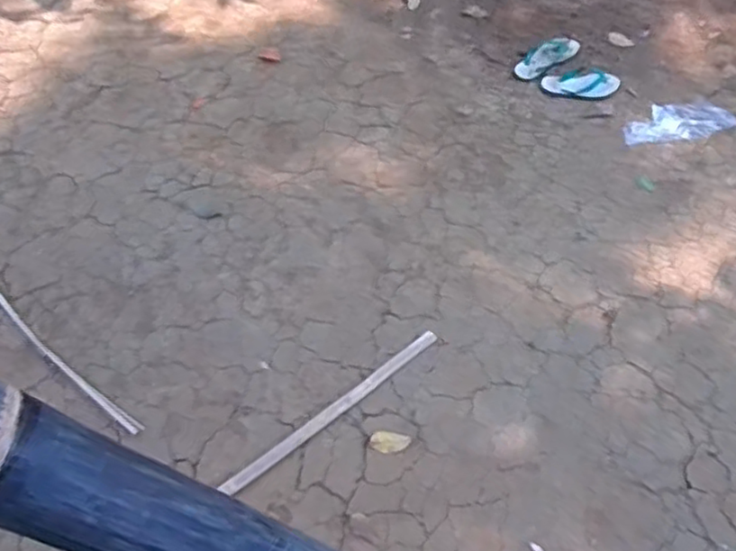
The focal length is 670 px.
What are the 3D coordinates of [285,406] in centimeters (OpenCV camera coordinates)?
(-20.0, 31.7, 163.4)

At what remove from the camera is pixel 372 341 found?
171.4cm

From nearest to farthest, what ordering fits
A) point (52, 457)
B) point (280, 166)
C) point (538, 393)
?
point (52, 457) < point (538, 393) < point (280, 166)

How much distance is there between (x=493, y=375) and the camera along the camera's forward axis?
5.342ft

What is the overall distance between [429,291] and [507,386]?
34.2cm

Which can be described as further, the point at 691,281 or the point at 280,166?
the point at 280,166

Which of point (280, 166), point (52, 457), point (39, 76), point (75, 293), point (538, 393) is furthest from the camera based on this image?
point (39, 76)

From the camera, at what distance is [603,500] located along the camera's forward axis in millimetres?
1458

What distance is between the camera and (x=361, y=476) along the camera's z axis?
5.024ft

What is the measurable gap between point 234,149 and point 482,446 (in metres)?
1.191

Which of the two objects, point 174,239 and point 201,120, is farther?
point 201,120

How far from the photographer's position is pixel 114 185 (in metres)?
2.042

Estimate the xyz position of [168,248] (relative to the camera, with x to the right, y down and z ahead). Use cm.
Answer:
(-55.8, -7.5, 189.2)

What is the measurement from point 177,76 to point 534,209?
1.328 m

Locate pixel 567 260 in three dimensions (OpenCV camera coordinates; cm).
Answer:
(54.7, -4.1, 182.5)

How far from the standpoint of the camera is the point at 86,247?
1.937 metres

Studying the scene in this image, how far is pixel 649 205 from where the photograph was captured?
6.276 feet

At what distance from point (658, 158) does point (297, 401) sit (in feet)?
4.258

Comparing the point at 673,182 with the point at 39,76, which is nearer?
the point at 673,182

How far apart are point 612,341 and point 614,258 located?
0.258 m

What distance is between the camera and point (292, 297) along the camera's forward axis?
1.810 meters

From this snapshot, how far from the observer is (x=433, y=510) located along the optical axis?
1.483 m

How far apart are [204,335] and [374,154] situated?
770mm
